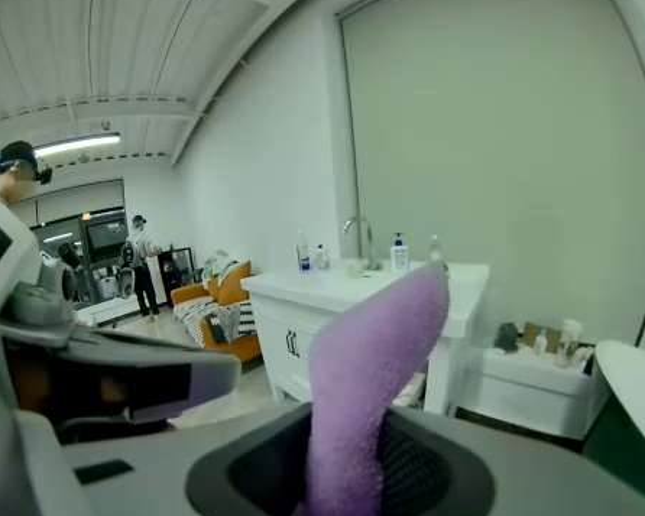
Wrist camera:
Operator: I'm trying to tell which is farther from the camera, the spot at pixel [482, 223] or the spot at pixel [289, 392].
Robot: the spot at pixel [289, 392]
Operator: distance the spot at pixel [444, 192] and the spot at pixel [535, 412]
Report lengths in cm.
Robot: 109.6 cm
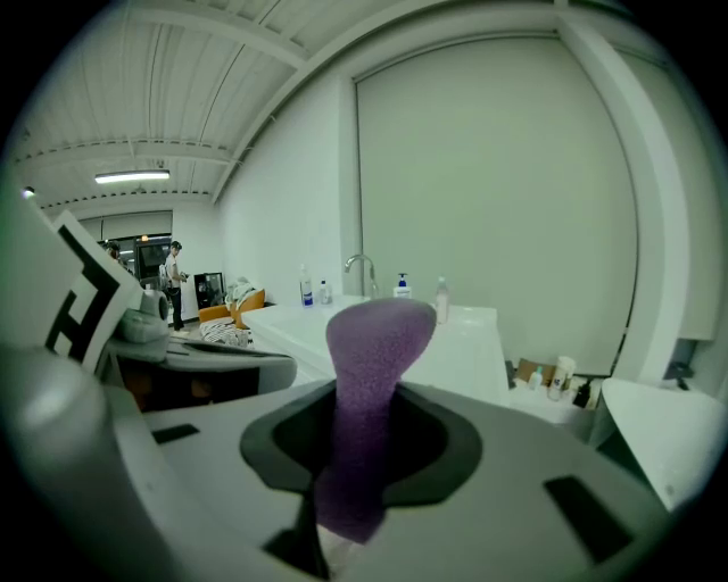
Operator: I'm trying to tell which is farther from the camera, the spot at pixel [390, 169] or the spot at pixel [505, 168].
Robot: the spot at pixel [390, 169]
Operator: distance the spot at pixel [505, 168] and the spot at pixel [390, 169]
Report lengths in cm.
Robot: 60.5 cm
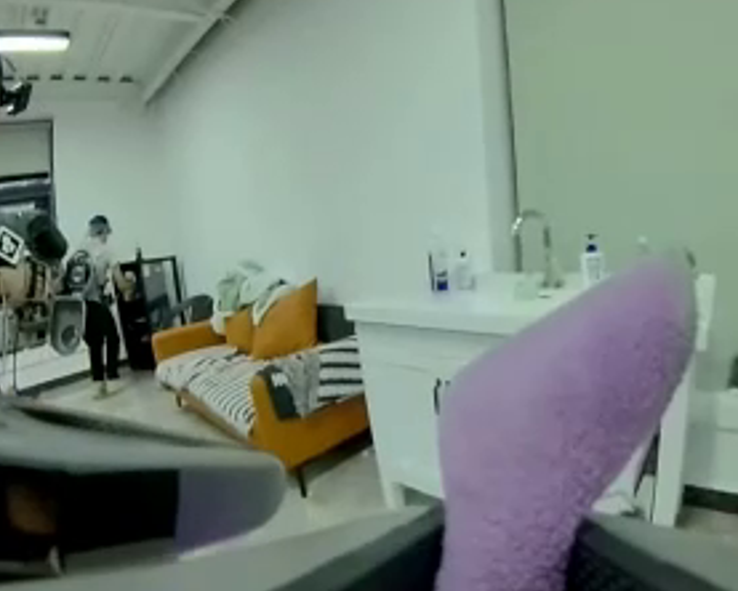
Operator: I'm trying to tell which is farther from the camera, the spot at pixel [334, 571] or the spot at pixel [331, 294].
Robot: the spot at pixel [331, 294]
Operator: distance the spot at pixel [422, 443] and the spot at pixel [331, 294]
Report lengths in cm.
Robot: 116.0 cm
